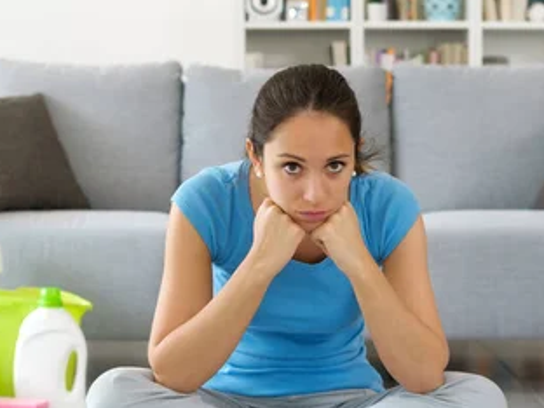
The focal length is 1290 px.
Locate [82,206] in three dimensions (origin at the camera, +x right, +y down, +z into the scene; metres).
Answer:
(-0.56, 0.01, 3.83)

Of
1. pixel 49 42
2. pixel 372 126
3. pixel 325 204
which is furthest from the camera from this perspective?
pixel 49 42

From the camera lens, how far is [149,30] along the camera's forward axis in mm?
5125

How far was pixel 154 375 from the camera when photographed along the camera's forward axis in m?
2.02

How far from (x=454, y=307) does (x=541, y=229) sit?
0.99 ft

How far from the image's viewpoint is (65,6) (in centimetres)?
510

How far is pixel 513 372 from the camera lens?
367 cm

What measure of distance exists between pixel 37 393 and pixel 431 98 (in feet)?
5.54

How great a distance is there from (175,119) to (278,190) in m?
2.20

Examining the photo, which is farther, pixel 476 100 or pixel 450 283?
pixel 476 100

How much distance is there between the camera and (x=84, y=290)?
3343mm

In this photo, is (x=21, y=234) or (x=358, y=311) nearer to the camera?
(x=358, y=311)

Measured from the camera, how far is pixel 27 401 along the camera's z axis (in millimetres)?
2794

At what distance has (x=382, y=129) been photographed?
13.0ft

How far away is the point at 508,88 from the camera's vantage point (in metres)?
3.98

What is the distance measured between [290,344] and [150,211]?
178cm

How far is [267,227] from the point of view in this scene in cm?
188

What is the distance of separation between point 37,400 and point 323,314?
3.34 feet

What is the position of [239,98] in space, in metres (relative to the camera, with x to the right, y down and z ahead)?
(-0.10, -0.32, 3.97)

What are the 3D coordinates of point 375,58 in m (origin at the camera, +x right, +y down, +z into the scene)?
(0.42, -0.59, 5.22)

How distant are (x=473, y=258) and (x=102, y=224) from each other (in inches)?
38.0

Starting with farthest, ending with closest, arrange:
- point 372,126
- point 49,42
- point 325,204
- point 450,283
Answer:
point 49,42 > point 372,126 > point 450,283 > point 325,204

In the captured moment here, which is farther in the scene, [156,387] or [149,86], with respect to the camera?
[149,86]
